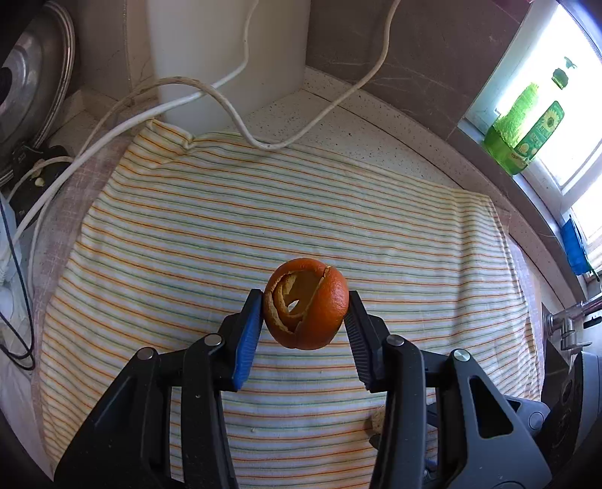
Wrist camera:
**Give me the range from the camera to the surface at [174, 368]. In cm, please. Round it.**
6

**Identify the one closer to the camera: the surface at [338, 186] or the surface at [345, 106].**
surface at [338, 186]

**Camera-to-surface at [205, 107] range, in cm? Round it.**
21

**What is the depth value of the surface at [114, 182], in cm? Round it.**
17

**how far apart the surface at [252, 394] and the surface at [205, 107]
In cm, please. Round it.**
28

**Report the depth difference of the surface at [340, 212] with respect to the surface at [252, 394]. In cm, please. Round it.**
10

